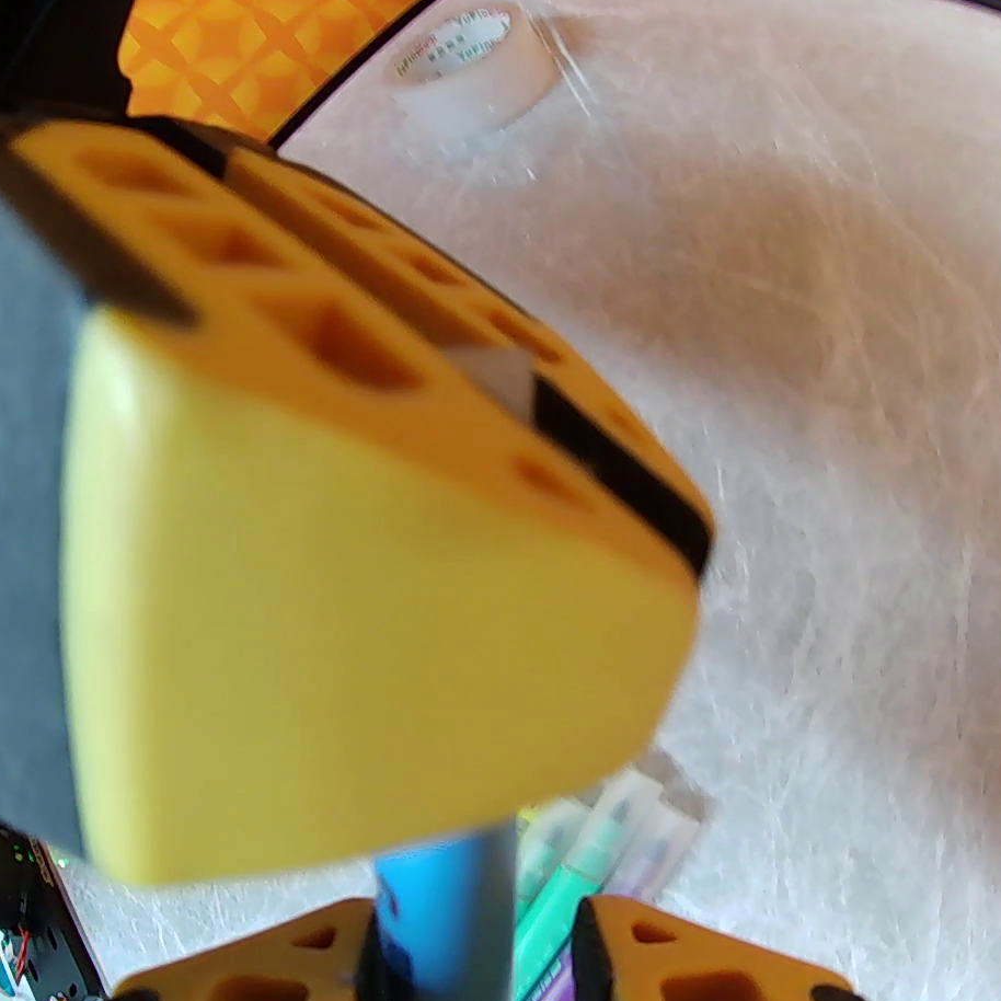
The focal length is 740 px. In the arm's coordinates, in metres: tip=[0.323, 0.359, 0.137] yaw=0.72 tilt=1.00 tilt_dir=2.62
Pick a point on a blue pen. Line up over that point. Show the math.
Blue pen: pixel (443, 894)
Where the gripper would land: (478, 906)
Gap right in the image ~ 0.004 m
Gap up in the image ~ 0.003 m
Image right, in the arm's axes = (cos(yaw), sin(yaw)) = (cos(0.72), sin(0.72)) = (0.752, 0.659)
Image up, in the arm's axes = (-sin(yaw), cos(yaw)) = (-0.659, 0.752)
Move = gap right * image right + gap up * image up = 0.004 * (0.752, 0.659) + 0.003 * (-0.659, 0.752) = (0.001, 0.005) m
New position = tip + move = (0.323, 0.359) + (0.001, 0.005) = (0.324, 0.364) m
Length of the move = sqrt(0.001**2 + 0.005**2) = 0.005 m
Lined up before moving (within 0.02 m)? 0.005 < 0.02, so yes
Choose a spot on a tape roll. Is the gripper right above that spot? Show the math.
Tape roll: pixel (482, 65)
Where the gripper would land: (478, 906)
Gap right in the image ~ -0.027 m
Gap up in the image ~ 0.374 m
Image right, in the arm's axes = (cos(yaw), sin(yaw)) = (cos(0.72), sin(0.72)) = (0.752, 0.659)
Image up, in the arm's axes = (-sin(yaw), cos(yaw)) = (-0.659, 0.752)
Move = gap right * image right + gap up * image up = -0.027 * (0.752, 0.659) + 0.374 * (-0.659, 0.752) = (-0.267, 0.263) m
New position = tip + move = (0.323, 0.359) + (-0.267, 0.263) = (0.056, 0.622) m
Length of the move = sqrt((-0.267)**2 + 0.263**2) = 0.375 m
Lined up (within 0.02 m)? 0.375 >= 0.02, so no
